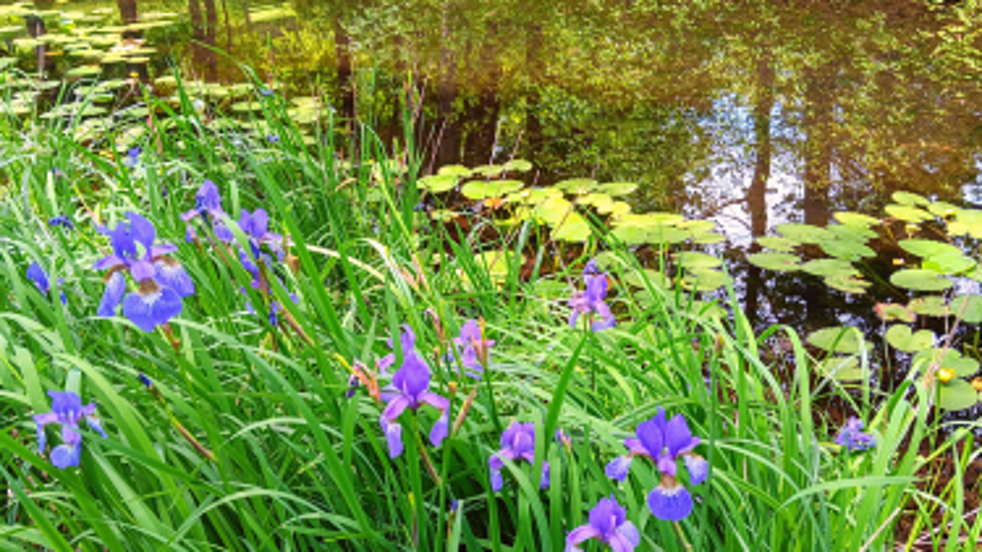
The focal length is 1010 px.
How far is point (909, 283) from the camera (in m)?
3.233
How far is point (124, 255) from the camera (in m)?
1.202
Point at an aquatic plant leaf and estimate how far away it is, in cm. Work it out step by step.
Pixel: (946, 362)
Endpoints: (915, 357), (978, 367)
Apparent size = √((978 − 915)² + (367 − 357)²) = 64 px
True size ≈ 18.0 cm
Distance from the camera = focal length × true size / apparent size = 1010 × 18.0 / 64 = 284.1 cm
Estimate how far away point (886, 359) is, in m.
2.953
